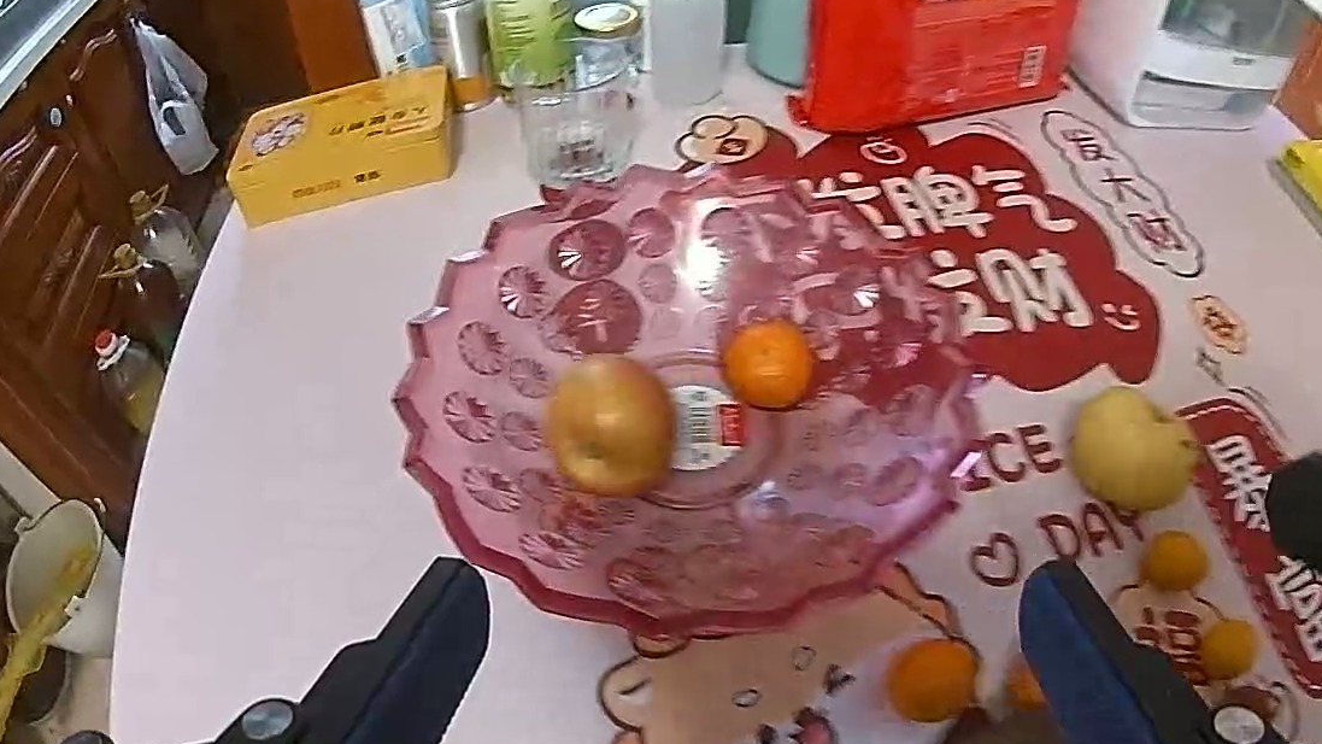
Am I right that the small orange at [765, 361] is wider than 10 cm?
Answer: No
What's the distance from my viewpoint to the pink plastic fruit dish?
Answer: Approximately 35.3 cm
What's the length of the vector from the pink plastic fruit dish at [780, 513] to the small orange at [765, 361]?
Answer: Approximately 7.8 cm
